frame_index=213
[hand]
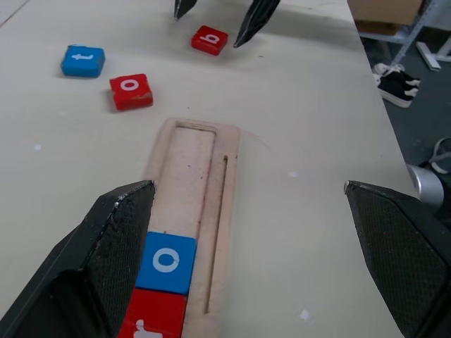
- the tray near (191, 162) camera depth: 198 millimetres.
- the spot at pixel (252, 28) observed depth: 260 millimetres.
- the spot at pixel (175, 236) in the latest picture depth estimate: 160 millimetres.
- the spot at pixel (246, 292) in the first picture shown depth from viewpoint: 155 millimetres.
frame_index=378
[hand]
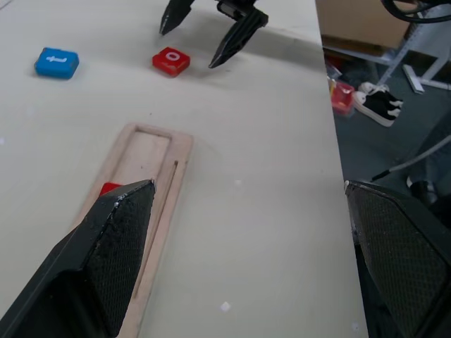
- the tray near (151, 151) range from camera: 226 millimetres.
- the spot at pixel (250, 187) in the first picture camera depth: 195 millimetres.
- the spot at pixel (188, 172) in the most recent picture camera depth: 224 millimetres.
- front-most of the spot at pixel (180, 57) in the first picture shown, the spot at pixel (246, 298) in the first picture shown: The spot at pixel (246, 298) in the first picture shown.
